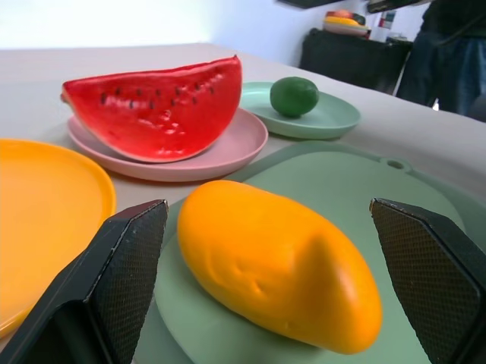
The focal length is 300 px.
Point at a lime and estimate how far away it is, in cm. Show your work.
Pixel: (293, 97)
Endpoints: (269, 97), (318, 97)
Size in the image = 318 - 269 = 49 px
Actual size ~ 6.4 cm
Distance from the camera = focal length * actual size / size in the image = 300 * 6.4 / 49 = 39.2 cm
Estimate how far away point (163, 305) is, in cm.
14.6
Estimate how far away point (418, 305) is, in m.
0.075
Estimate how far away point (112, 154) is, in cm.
26.7
